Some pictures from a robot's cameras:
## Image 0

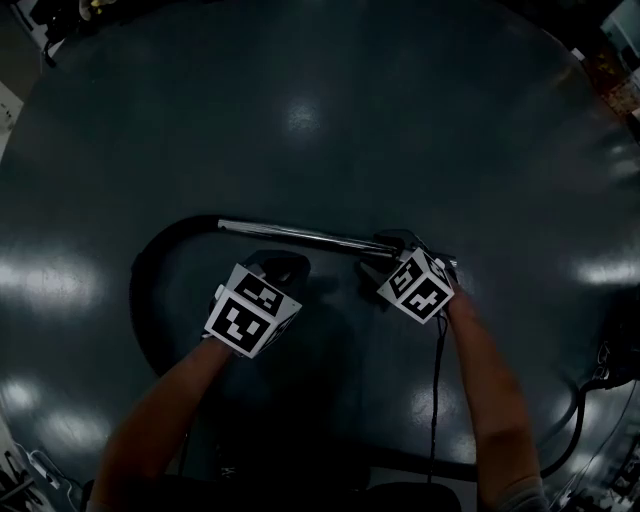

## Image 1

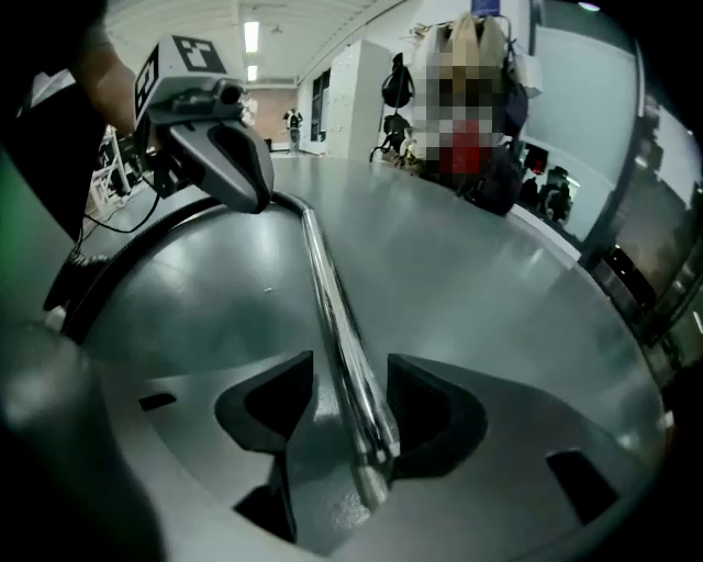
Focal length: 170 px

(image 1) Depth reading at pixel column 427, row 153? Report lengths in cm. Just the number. 104.8
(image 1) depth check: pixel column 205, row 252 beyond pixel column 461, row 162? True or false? False.
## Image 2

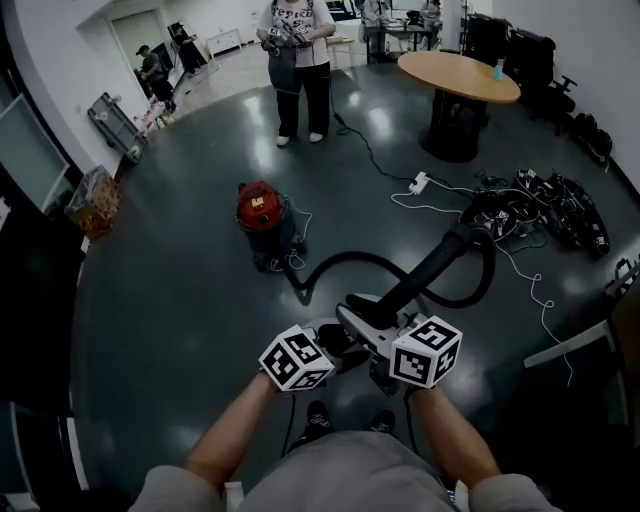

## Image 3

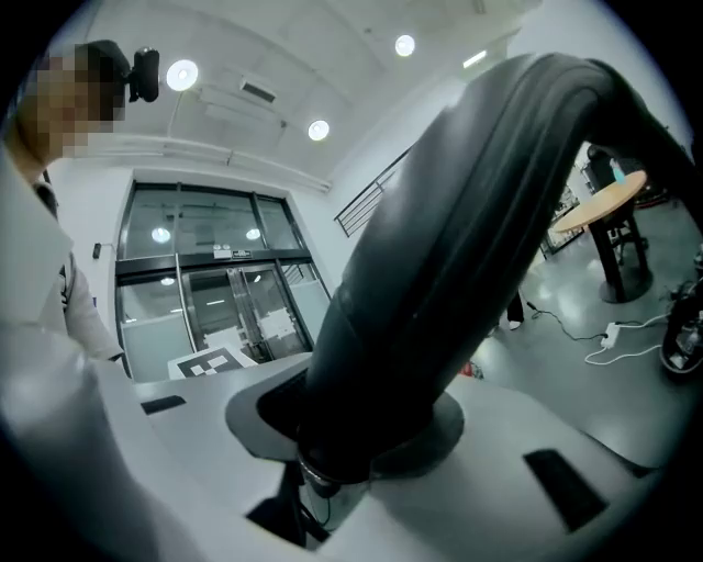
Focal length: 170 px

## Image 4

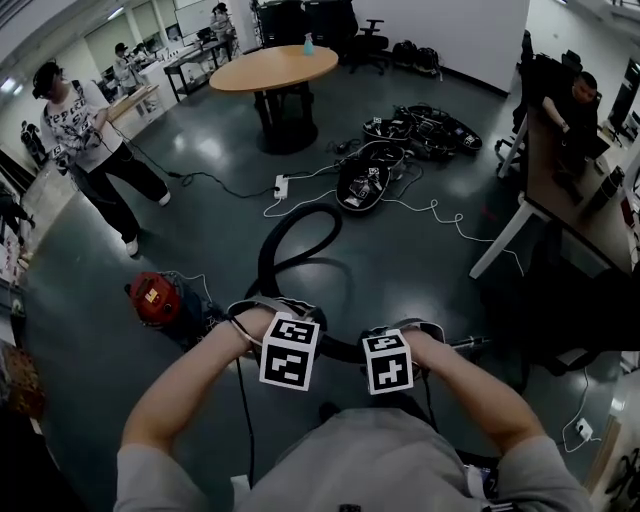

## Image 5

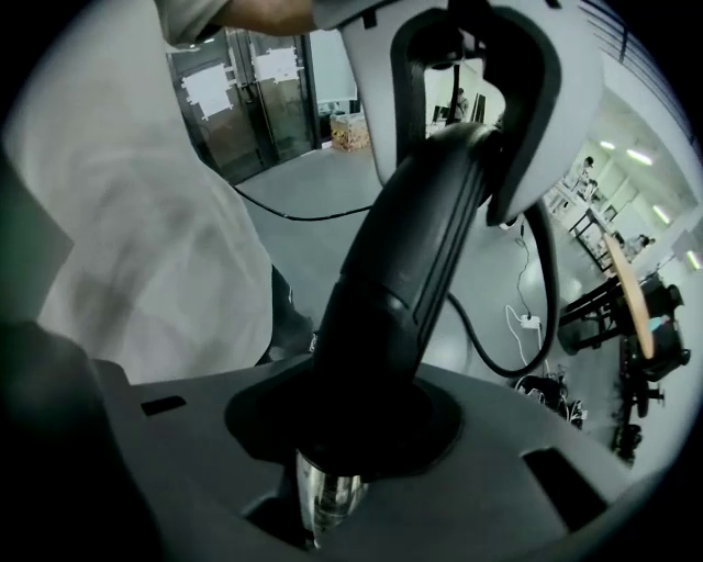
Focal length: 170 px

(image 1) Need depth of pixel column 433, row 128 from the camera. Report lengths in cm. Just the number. 98.2
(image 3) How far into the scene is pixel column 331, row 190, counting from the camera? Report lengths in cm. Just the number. 490.9
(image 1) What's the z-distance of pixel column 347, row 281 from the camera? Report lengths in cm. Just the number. 26.5
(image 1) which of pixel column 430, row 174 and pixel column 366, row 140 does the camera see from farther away pixel column 366, row 140
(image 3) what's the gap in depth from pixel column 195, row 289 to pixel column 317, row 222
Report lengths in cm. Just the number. 237.0
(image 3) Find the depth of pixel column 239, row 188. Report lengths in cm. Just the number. 314.2
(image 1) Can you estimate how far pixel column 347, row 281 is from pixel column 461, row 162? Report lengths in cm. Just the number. 119.8
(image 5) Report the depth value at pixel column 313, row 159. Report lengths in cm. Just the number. 223.9
